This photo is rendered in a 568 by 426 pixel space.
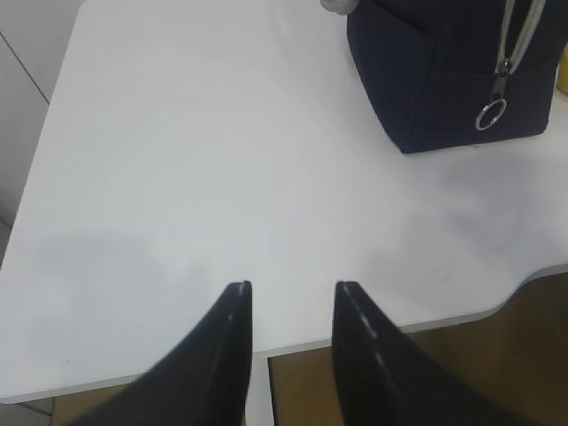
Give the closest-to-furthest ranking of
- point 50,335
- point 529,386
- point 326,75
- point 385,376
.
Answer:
point 385,376, point 50,335, point 326,75, point 529,386

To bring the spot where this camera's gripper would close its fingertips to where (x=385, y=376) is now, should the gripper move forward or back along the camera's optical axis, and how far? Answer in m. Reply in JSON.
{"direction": "back", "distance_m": 0.047}

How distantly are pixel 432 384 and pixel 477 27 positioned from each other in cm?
30.8

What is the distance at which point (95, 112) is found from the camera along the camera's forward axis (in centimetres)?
49.2

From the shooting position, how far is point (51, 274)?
0.365 metres

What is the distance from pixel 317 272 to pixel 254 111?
20.6cm

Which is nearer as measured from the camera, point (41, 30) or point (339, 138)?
point (339, 138)

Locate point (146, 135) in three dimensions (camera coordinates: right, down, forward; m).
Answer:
(-0.144, -0.067, 0.460)

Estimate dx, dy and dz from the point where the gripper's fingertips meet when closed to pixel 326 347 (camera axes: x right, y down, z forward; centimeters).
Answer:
(2.8, 7.4, 19.1)

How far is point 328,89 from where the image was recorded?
0.480 m

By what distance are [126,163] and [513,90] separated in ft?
1.163

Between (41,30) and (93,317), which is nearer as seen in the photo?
(93,317)

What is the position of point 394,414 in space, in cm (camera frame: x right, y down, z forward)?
(1.6, 3.1, 6.3)

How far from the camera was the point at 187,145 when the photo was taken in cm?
44.5

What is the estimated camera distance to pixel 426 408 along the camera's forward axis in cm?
6.4

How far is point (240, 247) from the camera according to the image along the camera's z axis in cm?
36.4

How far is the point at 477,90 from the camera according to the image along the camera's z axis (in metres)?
0.348

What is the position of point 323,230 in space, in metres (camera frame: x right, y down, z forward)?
(0.033, 0.027, 0.367)

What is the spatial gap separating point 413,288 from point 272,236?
0.390 ft

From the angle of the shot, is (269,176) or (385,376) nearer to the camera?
(385,376)

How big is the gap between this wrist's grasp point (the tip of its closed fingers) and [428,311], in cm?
22.6

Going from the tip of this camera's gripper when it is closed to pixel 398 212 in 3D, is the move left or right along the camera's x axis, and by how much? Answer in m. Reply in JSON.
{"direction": "right", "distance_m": 0.095}

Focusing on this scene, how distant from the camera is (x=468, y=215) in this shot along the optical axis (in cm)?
36.3

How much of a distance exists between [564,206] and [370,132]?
0.578 feet

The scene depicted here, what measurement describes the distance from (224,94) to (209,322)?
42.6 centimetres

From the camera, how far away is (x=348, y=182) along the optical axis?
1.301 ft

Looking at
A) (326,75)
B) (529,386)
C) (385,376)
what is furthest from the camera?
(529,386)
